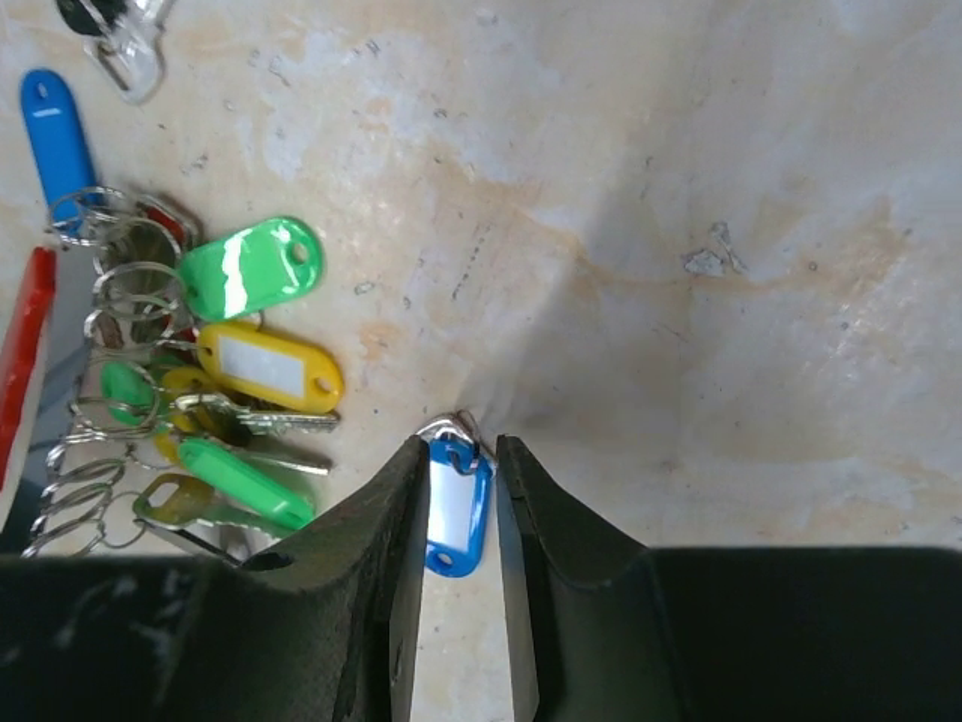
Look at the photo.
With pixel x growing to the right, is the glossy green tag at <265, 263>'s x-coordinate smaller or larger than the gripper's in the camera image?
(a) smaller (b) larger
(a) smaller
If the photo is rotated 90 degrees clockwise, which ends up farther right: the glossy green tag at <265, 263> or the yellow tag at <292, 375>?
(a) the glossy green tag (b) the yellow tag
(a) the glossy green tag
